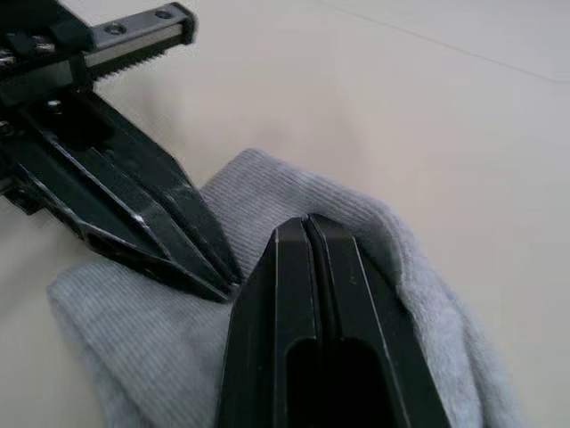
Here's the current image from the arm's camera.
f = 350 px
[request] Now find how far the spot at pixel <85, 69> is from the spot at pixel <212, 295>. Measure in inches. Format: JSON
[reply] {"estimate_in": 3.1}
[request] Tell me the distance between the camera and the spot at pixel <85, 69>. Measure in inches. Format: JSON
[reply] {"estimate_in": 4.2}
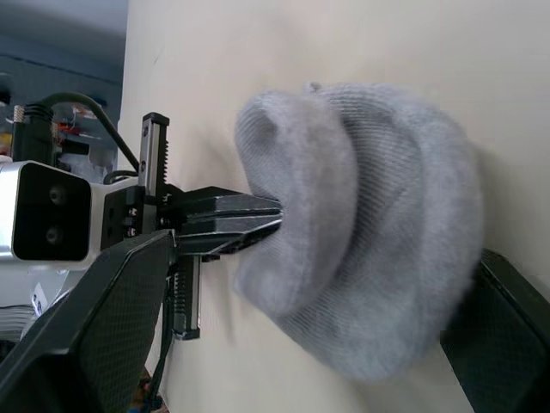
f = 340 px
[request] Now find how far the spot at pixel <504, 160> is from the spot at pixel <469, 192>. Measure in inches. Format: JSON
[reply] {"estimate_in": 0.8}
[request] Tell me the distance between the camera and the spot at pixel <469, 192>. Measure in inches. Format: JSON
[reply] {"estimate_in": 2.6}
